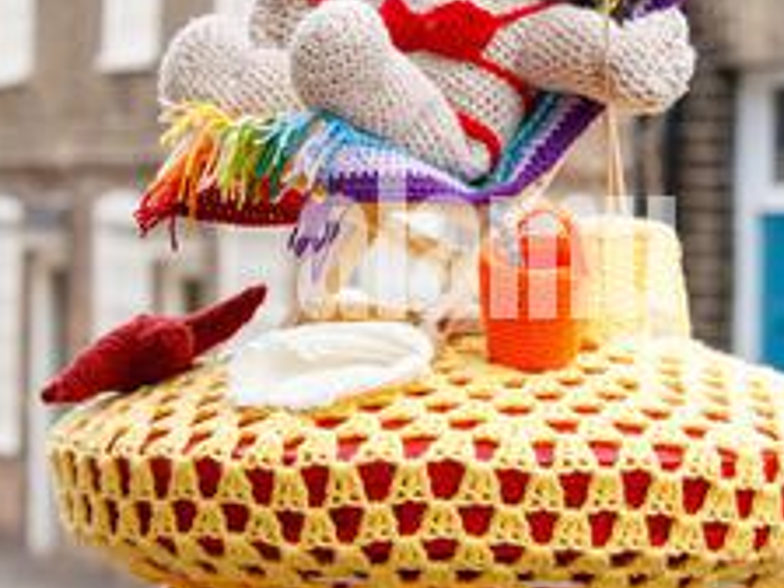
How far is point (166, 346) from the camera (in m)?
3.40
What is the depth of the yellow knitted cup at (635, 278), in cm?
343.2
